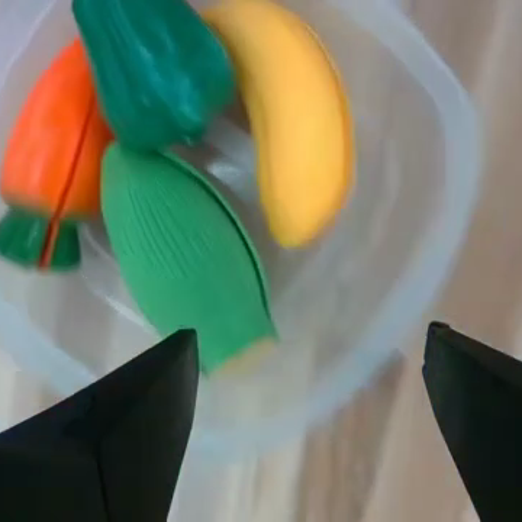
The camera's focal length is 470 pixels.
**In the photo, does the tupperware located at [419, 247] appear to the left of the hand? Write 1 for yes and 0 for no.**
0

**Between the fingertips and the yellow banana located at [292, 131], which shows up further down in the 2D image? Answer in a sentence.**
In the 2D image, the fingertips appear further down.

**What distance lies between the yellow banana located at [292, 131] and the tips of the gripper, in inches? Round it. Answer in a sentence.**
Distance from the claw tips to the yellow banana located at [292, 131] is estimated at 3 in.

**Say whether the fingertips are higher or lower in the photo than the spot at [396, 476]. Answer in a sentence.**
The fingertips are higher in the photo.

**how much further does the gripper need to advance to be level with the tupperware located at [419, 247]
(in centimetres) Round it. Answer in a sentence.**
The forward distance from the fingertips along the gripper's pointing direction to the tupperware located at [419, 247] is 9 cm.

